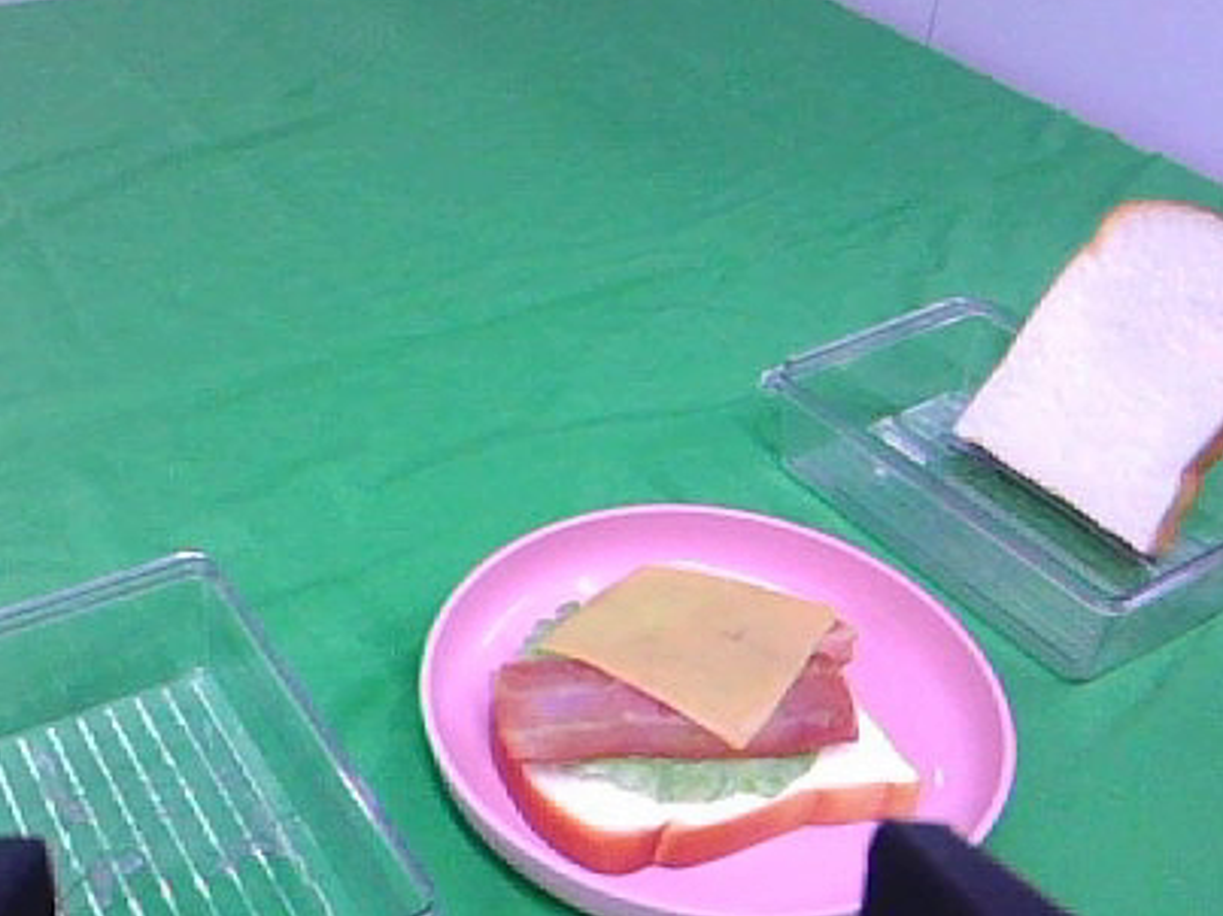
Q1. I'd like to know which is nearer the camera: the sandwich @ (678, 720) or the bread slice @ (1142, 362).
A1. The sandwich

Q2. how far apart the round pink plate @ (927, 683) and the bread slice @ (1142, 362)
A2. Approx. 19.4 centimeters

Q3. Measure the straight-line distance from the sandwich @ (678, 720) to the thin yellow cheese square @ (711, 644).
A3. Approx. 4.2 centimeters

